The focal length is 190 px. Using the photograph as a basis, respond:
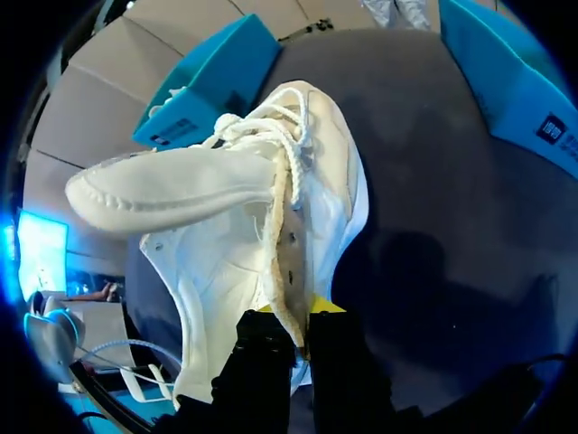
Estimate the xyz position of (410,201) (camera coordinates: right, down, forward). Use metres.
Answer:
(0.119, -0.023, 0.184)

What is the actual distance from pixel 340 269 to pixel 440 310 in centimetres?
12.6

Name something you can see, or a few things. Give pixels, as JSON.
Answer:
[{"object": "tongue", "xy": [171, 184]}]

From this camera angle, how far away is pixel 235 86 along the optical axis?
0.871 ft

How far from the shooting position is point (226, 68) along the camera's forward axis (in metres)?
0.23

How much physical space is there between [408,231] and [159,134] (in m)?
0.53

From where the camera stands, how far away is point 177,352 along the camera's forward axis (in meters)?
0.30

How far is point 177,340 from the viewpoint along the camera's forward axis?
305 millimetres

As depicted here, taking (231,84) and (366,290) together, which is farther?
(231,84)

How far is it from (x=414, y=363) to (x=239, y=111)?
0.46 meters

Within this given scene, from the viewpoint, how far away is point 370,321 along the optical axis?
179 mm

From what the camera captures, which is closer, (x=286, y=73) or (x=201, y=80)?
(x=201, y=80)

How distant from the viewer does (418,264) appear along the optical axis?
0.557 ft

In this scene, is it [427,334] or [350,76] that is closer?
[427,334]

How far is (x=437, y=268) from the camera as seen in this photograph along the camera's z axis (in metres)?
0.16

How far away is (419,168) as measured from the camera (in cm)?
18.4

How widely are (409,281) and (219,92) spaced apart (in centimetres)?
38.1

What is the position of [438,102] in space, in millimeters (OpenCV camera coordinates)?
(195, -172, 179)
